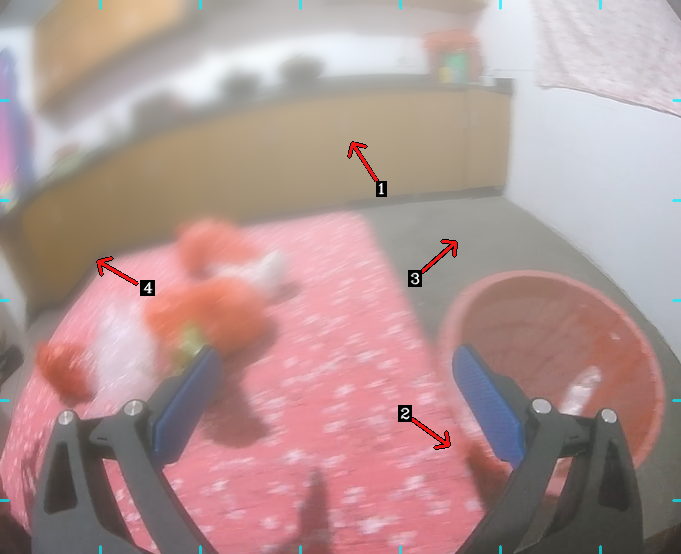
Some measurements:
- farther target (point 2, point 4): Point 4
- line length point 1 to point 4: 2.03 m
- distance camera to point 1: 1.44 m
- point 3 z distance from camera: 1.30 m
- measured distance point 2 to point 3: 1.27 m
